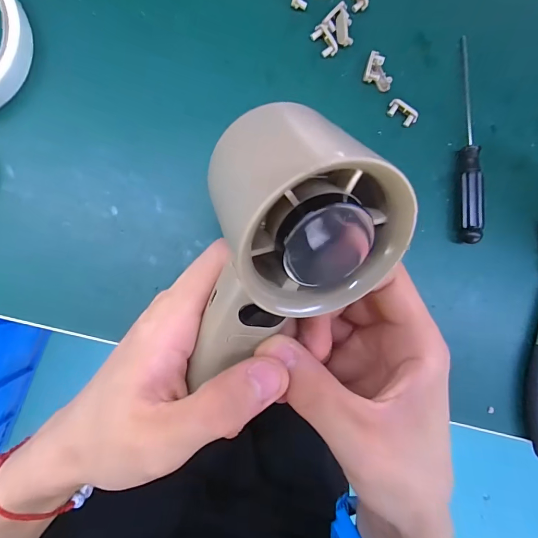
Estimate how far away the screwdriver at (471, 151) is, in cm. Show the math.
Edge pixels: (465, 36), (464, 242)
True size parallel to the image plane ~ 13.0 cm
Apparent size = sqrt((465 - 464)**2 + (242 - 36)**2) = 206 px
Focal length ~ 360 px
Distance = focal length * true size / apparent size = 360 * 13.0 / 206 = 22.7 cm
